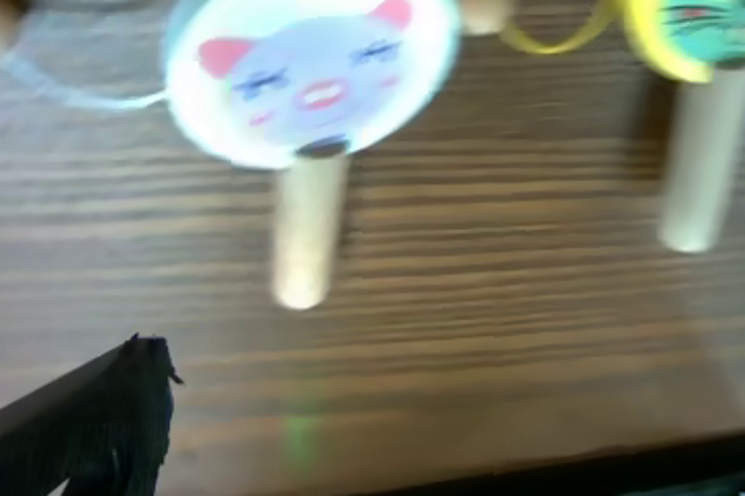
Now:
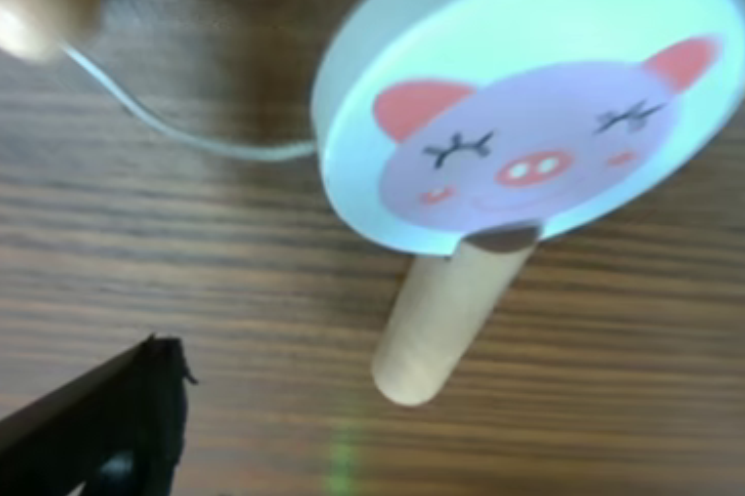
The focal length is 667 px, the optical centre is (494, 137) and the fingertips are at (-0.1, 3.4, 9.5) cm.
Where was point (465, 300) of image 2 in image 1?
[311, 201]
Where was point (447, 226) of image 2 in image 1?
[277, 143]
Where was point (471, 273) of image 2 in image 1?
[307, 178]
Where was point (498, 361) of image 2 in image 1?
[380, 277]
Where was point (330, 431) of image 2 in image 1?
[261, 367]
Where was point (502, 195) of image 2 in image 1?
[310, 116]
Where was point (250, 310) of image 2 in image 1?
[173, 255]
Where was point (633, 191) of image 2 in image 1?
[411, 107]
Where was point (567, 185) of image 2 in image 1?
[356, 104]
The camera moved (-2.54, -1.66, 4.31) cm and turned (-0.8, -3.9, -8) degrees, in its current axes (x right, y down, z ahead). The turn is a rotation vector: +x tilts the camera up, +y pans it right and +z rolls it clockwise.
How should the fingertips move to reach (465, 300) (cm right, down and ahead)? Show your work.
In image 1: (311, 201)
Lens distortion: small
With the camera's turn undone = (311, 201) rotated by (0.8, 3.9, 8) degrees = (353, 168)
Parallax in y = 168 - 300 = -132 px
Pixels from centre = 168 - 137 = 31 px
Depth = (focal length * move down - pixels from centre * move ahead) / parallax = (667 * (-1.66) - 31 * 4.31) / (-132) = (-1107.22 - 133.61) / (-132) = -1240.83 / (-132) = 9.4 cm
Right of the camera = (x - centre x) * depth / focal length = (465 - 494) * 9.4 / 667 = -0.4 cm
Down from the camera = (y - centre y) * depth / focal length = (300 - 137) * 9.4 / 667 = 2.3 cm
From the fingertips = (right, down, depth) - fingertips = (-0.4, 2.3, 9.4) - (-0.1, 3.4, 9.5) = (-0.3, -1.1, -0.1) cm
Is that point where the fingertips would close? maybe
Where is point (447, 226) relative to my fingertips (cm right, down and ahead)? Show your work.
In image 1: (277, 143)
Lens distortion: small
With the camera's turn undone = (277, 143) rotated by (0.8, 3.9, 8) degrees = (328, 107)
Parallax in x = 328 - 447 = -119 px
Pixels from centre = 328 - 494 = -166 px
Depth = (focal length * move right - pixels from centre * move ahead) / parallax = (667 * (-2.54) - (-166) * 4.31) / (-119) = (-1694.18 - (-715.46)) / (-119) = -978.72 / (-119) = 8.2 cm
Right of the camera = (x - centre x) * depth / focal length = (447 - 494) * 8.2 / 667 = -0.6 cm
Down from the camera = (y - centre y) * depth / focal length = (226 - 137) * 8.2 / 667 = 1.1 cm
From the fingertips = (right, down, depth) - fingertips = (-0.6, 1.1, 8.2) - (-0.1, 3.4, 9.5) = (-0.5, -2.3, -1.3) cm
Is that point where the fingertips would close? no
